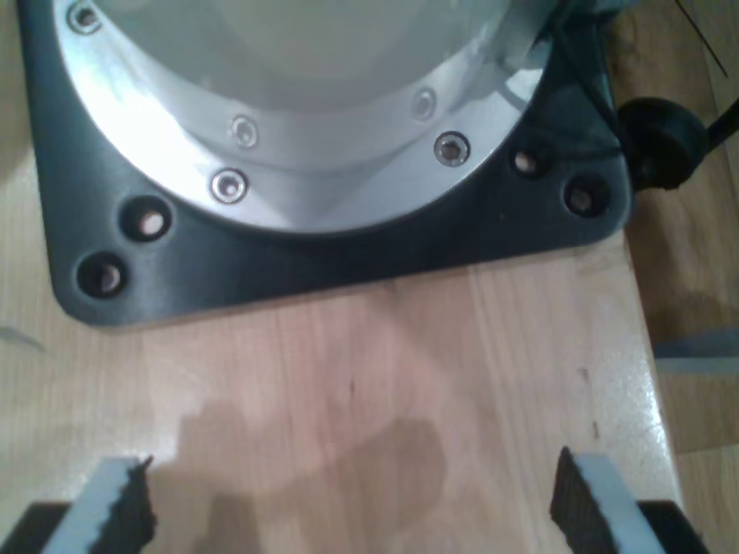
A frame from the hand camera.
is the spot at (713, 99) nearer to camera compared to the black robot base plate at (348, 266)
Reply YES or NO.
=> NO
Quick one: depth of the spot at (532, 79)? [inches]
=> ~6.3 in
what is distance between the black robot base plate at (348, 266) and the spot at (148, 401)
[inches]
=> ~2.4 in
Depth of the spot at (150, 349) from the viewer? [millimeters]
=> ~179 mm
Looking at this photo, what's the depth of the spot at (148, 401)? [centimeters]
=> ~17.8 cm
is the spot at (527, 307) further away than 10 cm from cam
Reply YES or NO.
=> YES
